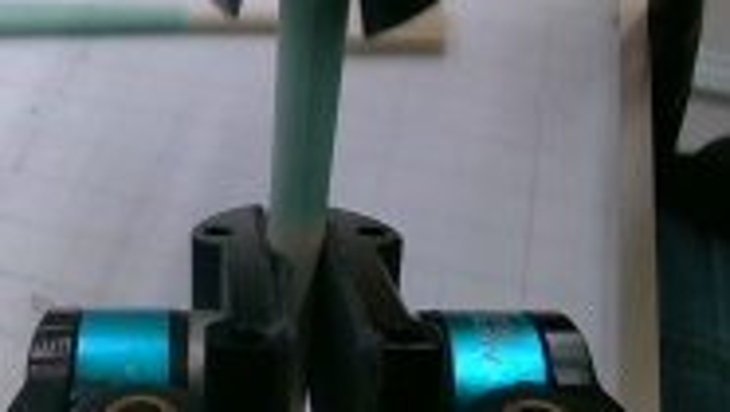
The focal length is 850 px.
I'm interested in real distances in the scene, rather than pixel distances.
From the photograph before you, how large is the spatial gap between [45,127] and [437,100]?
0.453ft

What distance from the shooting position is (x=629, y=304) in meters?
0.266

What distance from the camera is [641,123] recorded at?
0.317 metres

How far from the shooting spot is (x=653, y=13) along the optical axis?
1.197 ft

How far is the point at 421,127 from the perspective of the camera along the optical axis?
0.992ft

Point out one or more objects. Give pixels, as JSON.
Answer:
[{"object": "mint-green utensil", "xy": [312, 64]}]

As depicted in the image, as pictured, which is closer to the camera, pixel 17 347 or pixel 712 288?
pixel 17 347

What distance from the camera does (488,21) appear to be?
1.130 ft

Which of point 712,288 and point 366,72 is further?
point 712,288

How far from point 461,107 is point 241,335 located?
243mm

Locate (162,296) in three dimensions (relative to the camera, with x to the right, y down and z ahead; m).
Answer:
(-0.060, 0.027, 0.245)

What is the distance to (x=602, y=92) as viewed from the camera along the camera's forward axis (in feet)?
1.064

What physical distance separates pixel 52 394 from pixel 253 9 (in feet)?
0.899

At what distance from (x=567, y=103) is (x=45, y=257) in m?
0.187

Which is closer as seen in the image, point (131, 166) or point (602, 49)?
point (131, 166)

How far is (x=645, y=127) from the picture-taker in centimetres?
31.6

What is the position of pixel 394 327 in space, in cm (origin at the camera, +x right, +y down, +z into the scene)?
(0.2, 1.1, 7.9)

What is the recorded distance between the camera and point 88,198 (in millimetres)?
265
